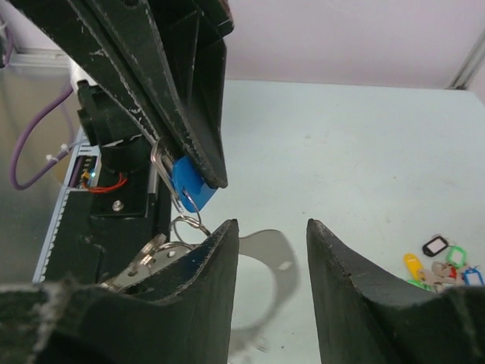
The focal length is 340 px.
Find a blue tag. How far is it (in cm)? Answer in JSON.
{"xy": [187, 182], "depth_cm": 13.8}
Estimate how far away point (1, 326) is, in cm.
3.2
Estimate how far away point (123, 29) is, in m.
0.12
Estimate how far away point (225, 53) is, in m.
0.17
